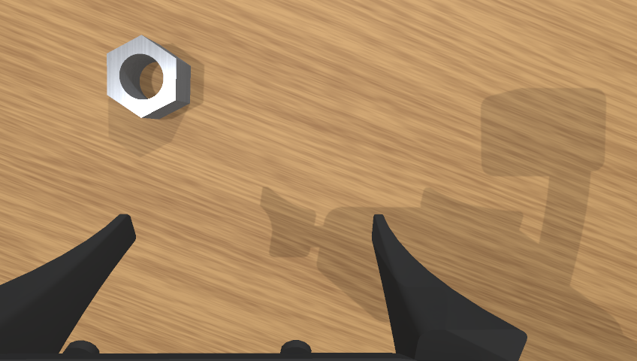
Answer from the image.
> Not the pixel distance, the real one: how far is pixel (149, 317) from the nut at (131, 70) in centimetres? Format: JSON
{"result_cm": 13}
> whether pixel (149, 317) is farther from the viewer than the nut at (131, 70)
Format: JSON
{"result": true}
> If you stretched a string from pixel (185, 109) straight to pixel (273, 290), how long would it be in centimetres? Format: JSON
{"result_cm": 11}
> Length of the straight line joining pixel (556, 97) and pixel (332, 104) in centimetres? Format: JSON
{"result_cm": 11}
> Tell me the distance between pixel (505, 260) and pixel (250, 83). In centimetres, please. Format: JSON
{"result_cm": 16}
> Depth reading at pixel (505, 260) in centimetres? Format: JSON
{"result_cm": 18}
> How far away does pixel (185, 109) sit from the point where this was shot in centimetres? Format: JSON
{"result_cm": 17}
